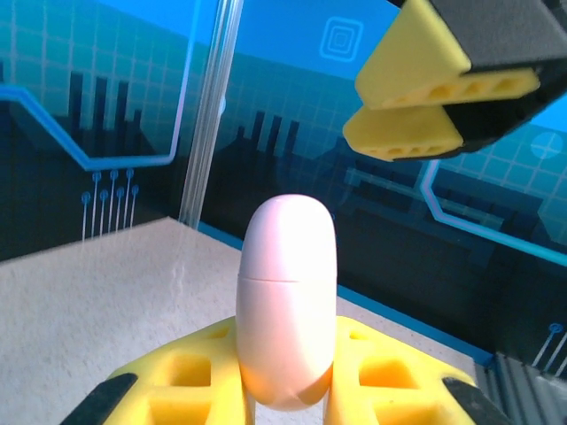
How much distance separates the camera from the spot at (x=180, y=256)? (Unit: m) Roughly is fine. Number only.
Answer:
0.68
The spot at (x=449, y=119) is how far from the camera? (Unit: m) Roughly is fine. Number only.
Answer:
0.18
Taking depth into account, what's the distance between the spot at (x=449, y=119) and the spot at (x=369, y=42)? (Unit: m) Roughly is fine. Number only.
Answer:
0.53
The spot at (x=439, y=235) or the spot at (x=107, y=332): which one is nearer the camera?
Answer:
spot at (x=107, y=332)
